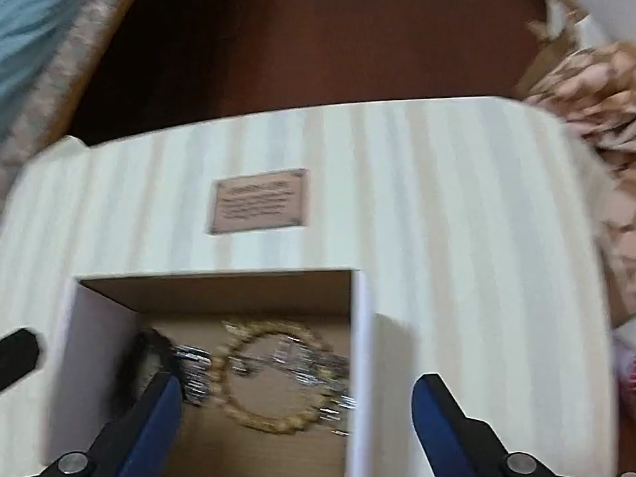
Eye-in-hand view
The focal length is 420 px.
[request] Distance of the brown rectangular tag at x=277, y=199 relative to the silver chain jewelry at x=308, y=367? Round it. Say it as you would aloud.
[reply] thirteen centimetres
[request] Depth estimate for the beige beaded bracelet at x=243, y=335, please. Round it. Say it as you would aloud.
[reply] twenty-six centimetres
